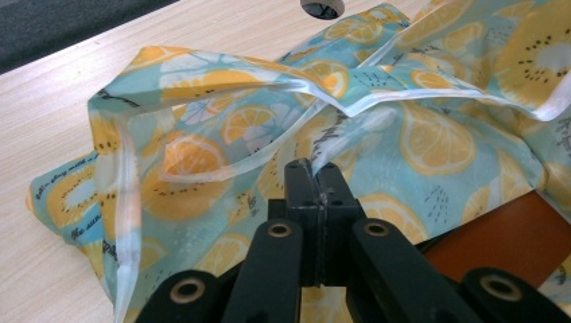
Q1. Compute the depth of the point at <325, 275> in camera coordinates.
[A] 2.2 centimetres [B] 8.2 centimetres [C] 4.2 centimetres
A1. [B]

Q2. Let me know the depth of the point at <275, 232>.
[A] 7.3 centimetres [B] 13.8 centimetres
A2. [A]

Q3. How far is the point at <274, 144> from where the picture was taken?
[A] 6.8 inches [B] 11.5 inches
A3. [A]

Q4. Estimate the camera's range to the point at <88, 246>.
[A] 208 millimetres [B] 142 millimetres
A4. [B]

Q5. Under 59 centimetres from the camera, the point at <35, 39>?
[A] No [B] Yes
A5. [A]

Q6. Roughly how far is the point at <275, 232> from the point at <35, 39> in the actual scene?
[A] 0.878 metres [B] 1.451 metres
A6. [B]

